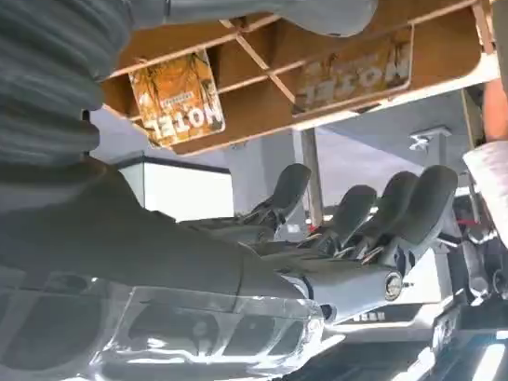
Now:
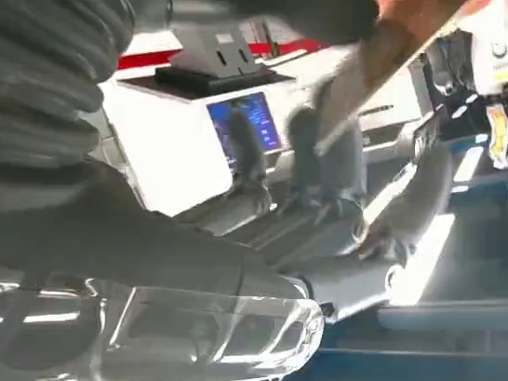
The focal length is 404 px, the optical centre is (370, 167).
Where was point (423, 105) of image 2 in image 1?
[443, 287]
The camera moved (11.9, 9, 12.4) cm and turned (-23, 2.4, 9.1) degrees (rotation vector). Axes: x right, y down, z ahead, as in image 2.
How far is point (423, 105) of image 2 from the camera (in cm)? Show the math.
In image 1: (443, 287)
Lens distortion: small
Corrected for the turn = (443, 287) rotated by (23, -2.4, -9.1) degrees = (428, 110)
Shift in x = 428 − 423 = 5 px, too small to triangulate
Depth ≈ 590.8 cm
